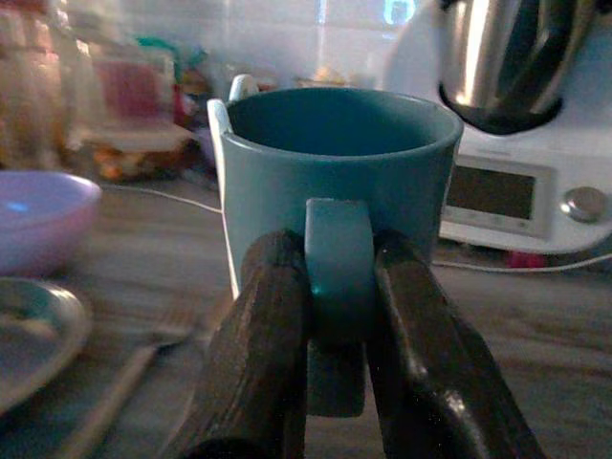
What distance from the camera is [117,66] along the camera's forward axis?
1.710 ft

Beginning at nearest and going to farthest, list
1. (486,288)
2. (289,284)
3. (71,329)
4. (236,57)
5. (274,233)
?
(289,284), (274,233), (71,329), (486,288), (236,57)

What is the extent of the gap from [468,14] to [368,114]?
1.112 ft

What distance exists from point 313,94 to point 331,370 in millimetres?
104

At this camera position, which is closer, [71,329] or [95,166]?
[71,329]

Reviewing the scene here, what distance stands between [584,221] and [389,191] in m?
0.368

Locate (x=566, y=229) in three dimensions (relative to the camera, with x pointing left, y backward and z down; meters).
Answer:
(-0.251, -0.365, 0.007)

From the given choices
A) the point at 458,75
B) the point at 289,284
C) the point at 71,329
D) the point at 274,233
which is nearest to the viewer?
the point at 289,284

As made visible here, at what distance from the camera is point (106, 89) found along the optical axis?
20.59 inches

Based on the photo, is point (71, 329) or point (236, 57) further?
point (236, 57)

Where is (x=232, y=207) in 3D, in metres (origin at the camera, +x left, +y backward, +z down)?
(0.020, -0.110, -0.004)

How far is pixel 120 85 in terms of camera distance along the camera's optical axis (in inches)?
20.93

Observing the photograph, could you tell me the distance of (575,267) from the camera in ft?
1.218

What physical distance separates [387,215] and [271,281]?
0.038 meters

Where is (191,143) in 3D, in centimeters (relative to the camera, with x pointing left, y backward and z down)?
(15.4, -53.3, -10.8)

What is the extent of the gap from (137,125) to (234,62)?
23.9 cm

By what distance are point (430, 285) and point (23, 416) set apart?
0.216m

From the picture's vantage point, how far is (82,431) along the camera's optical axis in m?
0.186

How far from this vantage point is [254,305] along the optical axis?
0.064 m

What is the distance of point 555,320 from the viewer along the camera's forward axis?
30.4 centimetres

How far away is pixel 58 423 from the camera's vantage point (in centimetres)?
18.9

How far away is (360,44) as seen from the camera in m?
0.646

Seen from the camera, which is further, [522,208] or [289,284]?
[522,208]
